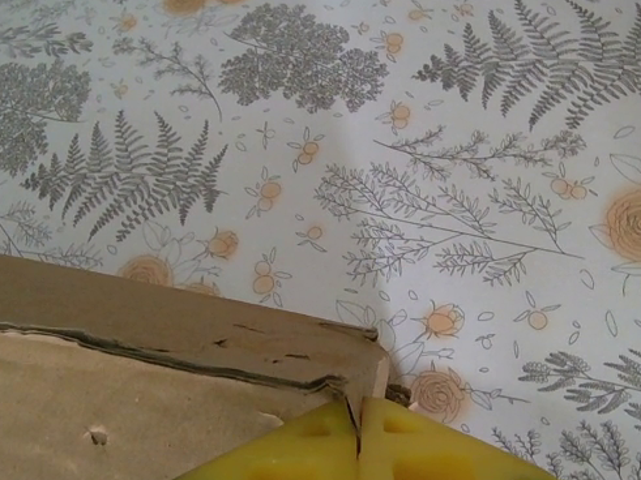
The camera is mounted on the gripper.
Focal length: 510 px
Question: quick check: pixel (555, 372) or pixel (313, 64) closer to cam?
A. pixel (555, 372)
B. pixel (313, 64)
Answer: A.

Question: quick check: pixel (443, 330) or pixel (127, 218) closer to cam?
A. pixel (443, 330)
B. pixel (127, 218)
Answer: A.

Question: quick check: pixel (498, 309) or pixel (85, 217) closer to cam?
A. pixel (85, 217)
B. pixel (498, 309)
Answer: B.

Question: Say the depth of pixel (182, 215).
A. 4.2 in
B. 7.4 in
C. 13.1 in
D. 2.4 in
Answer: C.

